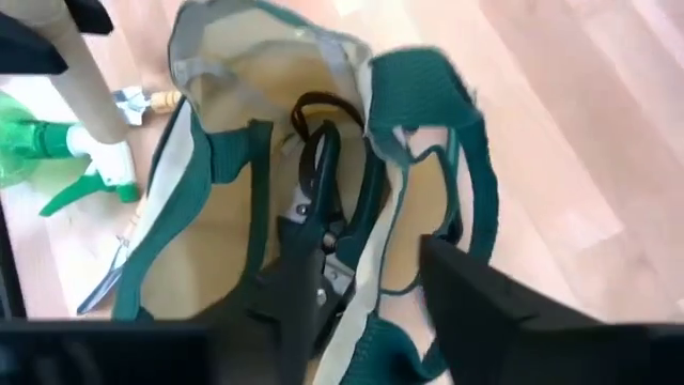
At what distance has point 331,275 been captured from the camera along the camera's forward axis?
0.741ft

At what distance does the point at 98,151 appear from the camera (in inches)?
11.71

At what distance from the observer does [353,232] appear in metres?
0.224

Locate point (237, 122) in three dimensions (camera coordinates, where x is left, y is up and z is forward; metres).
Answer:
(0.051, 0.034, 0.172)

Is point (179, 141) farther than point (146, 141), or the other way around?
point (146, 141)

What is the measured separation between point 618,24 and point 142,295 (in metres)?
0.328

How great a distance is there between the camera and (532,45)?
24.6cm

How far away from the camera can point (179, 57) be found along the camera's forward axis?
0.482ft

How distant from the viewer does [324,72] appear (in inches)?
7.09

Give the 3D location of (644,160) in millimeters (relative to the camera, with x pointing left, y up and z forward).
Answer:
(-196, 19, 221)

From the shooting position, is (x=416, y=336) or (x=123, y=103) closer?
(x=416, y=336)

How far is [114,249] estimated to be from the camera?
303 mm

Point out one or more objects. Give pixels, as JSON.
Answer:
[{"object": "green strap", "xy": [485, 190]}]

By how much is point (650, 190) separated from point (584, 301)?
0.267 ft

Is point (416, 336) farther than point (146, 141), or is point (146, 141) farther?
point (146, 141)

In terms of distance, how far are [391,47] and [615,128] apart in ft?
0.538

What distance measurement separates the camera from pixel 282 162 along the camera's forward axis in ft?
0.862

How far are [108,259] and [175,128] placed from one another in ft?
0.658
